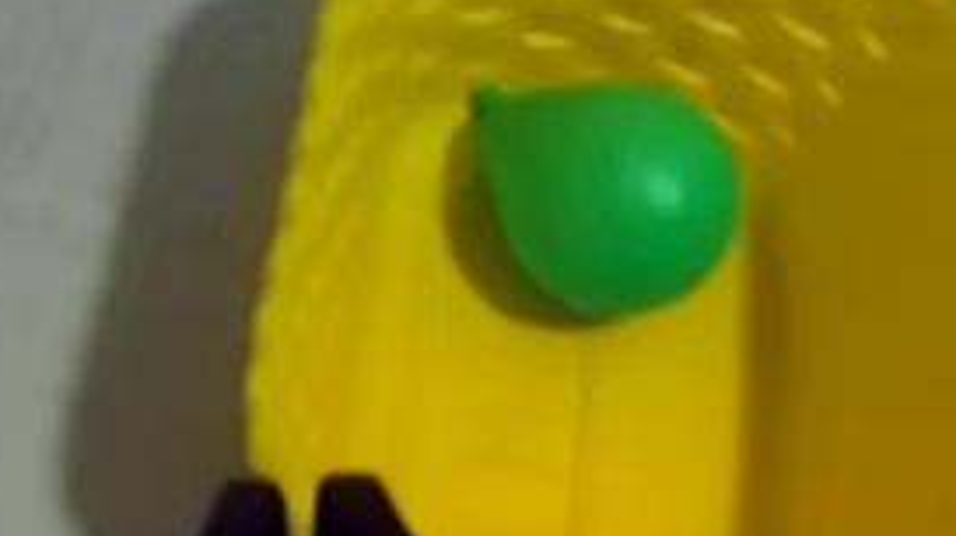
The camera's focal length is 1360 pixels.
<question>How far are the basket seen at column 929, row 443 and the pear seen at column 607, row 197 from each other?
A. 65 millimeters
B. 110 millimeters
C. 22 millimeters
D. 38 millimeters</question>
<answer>B</answer>
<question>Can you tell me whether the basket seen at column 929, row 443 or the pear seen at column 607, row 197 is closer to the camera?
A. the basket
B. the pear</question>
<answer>A</answer>
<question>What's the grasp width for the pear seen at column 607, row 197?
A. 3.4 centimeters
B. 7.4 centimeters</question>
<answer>B</answer>
